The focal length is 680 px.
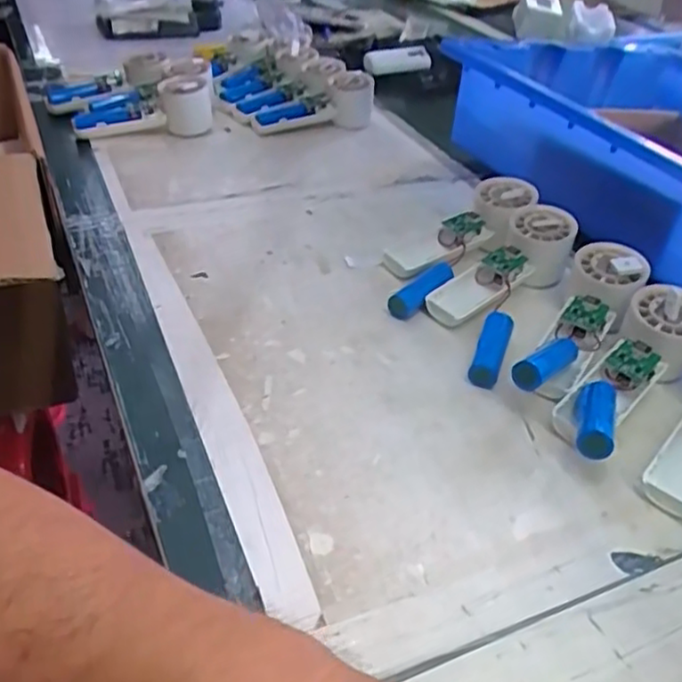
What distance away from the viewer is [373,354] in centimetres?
51.3

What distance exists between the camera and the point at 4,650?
21.1 cm

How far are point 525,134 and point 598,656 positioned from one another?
51.1 cm

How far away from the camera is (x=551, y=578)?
0.376 meters

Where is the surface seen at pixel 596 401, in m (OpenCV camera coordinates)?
(0.174, 0.041, 0.462)

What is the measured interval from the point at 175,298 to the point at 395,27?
0.747 meters

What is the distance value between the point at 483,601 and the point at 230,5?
100.4cm

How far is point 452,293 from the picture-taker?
55.7 centimetres

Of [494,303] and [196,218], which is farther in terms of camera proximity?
[196,218]

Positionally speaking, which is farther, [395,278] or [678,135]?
[678,135]

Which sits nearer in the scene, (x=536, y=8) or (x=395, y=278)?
(x=395, y=278)

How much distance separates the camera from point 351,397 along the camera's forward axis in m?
0.473

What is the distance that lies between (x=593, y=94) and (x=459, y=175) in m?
0.290

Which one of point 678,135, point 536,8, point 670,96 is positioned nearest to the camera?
point 678,135

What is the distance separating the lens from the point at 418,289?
1.819 ft

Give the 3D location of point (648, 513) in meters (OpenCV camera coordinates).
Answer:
(0.187, 0.104, 0.412)

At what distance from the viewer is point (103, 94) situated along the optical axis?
2.689 ft

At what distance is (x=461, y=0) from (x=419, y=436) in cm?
120.8

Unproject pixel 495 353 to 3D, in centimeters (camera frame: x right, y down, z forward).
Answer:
(11.4, 0.9, 50.1)

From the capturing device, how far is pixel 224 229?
0.638 metres

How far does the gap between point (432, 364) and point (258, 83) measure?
530 millimetres

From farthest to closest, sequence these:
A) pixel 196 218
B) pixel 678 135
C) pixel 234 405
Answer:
pixel 678 135
pixel 196 218
pixel 234 405

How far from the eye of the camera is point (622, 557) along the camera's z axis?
0.390 meters
